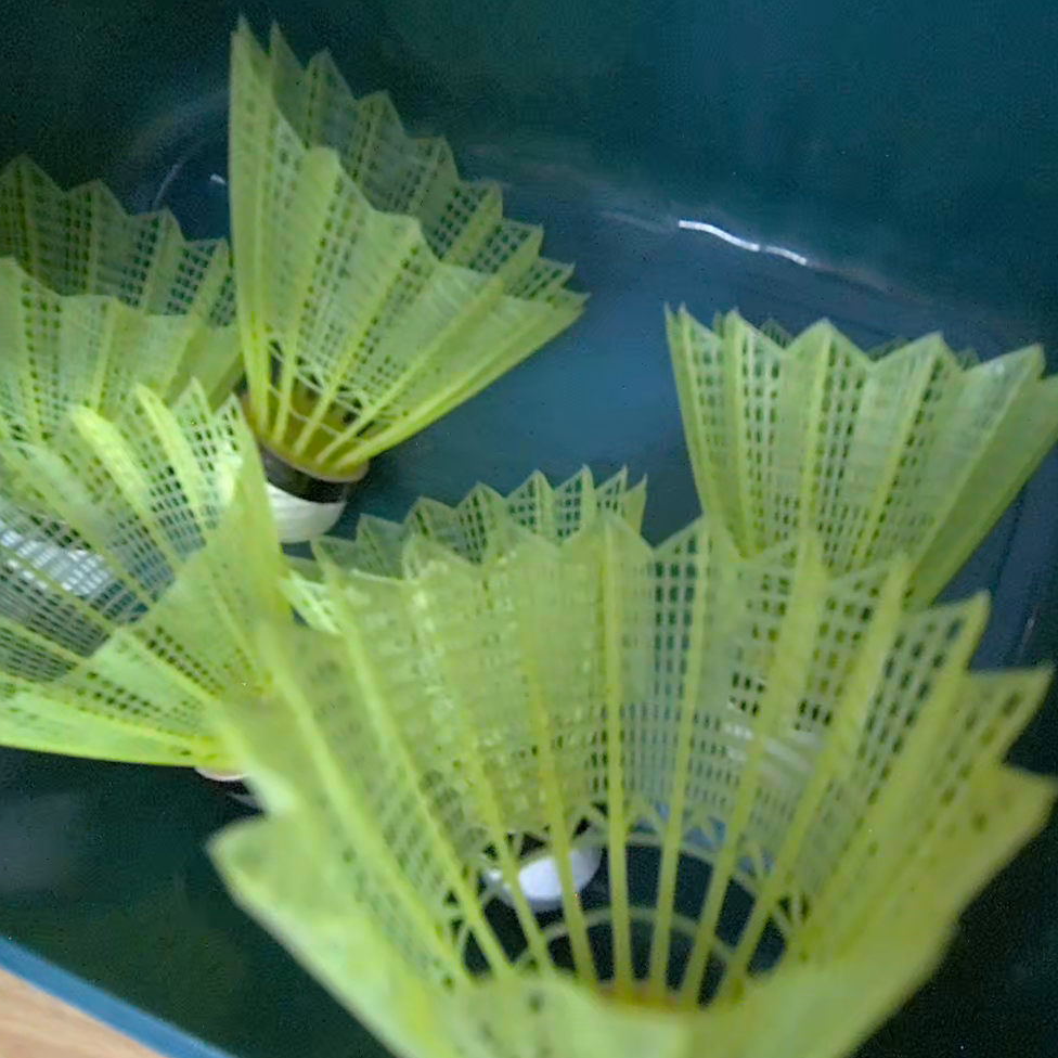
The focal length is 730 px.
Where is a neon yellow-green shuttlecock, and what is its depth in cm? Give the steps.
Location: (29, 637)
Endpoints: (40, 749), (85, 409)
Apparent size = √((85 − 40)² + (749 − 409)²) = 343 px
Physical size ≈ 6.0 cm
Depth = focal length × physical size / apparent size = 730 × 6.0 / 343 = 12.8 cm
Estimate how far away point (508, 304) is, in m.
0.142
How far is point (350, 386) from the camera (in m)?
0.139
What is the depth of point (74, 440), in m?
0.134
